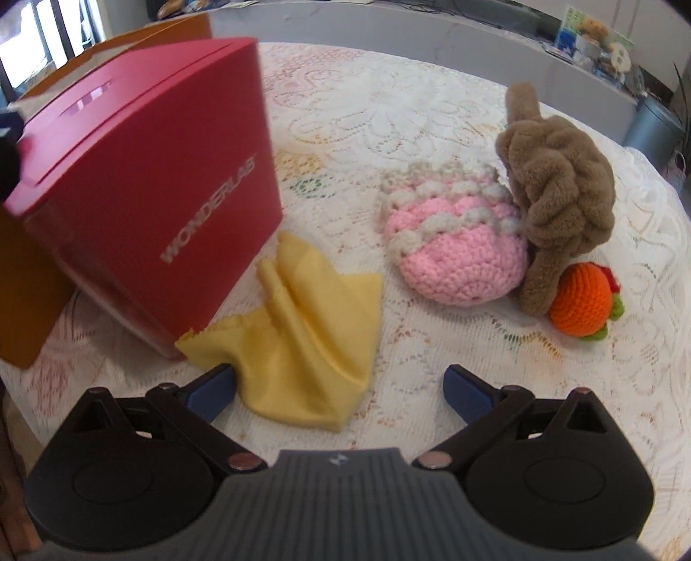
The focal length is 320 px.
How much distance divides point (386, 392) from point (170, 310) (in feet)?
0.338

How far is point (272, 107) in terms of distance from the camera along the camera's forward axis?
0.267 m

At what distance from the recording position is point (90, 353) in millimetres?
142

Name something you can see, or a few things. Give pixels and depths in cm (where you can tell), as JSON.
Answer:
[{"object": "red box", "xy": [147, 181], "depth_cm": 8.9}, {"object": "yellow cloth", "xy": [311, 345], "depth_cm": 14.4}, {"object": "lace tablecloth", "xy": [432, 108]}]

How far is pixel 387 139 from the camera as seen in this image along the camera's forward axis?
238 millimetres

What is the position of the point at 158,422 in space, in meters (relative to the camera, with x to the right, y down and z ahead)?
(-0.048, 0.035, 0.070)

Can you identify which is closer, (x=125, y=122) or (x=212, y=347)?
(x=125, y=122)

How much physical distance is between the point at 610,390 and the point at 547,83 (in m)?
1.529

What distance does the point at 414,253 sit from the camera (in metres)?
0.152

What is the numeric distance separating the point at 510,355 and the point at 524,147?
10.3 centimetres

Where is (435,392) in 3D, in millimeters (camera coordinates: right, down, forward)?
(43, 48, 141)

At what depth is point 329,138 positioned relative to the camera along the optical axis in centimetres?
23.8

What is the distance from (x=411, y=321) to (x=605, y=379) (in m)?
0.128

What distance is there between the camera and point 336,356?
0.477 ft

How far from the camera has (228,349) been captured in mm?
136

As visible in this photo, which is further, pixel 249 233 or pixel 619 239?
pixel 619 239

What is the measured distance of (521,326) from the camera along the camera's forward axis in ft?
0.518

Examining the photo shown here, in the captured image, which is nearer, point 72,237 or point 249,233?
point 72,237
